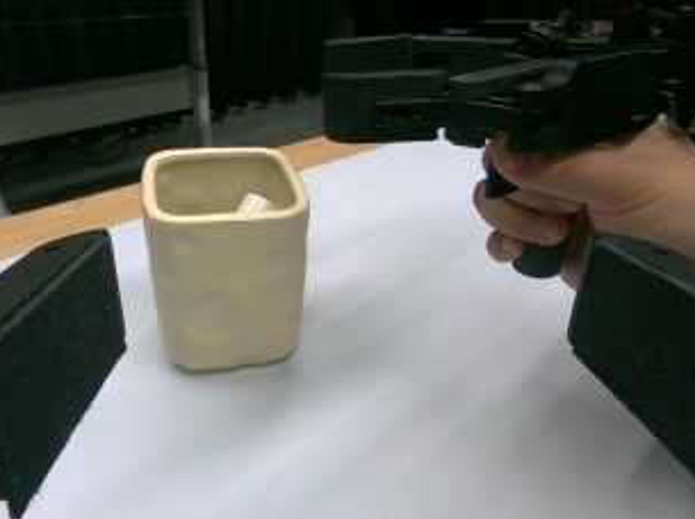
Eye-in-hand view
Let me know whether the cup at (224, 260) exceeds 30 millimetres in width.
Yes
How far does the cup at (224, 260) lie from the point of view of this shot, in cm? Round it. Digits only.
25
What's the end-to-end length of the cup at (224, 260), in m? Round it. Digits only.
0.13
